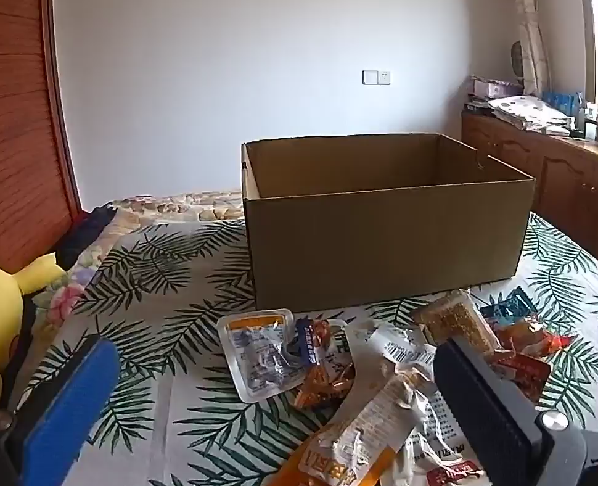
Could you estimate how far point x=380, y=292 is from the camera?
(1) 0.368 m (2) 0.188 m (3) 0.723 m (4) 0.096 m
1

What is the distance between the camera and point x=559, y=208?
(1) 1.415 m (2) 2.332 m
1

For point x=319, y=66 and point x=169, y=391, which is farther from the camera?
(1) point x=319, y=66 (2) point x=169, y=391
1

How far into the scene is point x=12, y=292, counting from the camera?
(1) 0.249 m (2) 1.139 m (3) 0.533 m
3

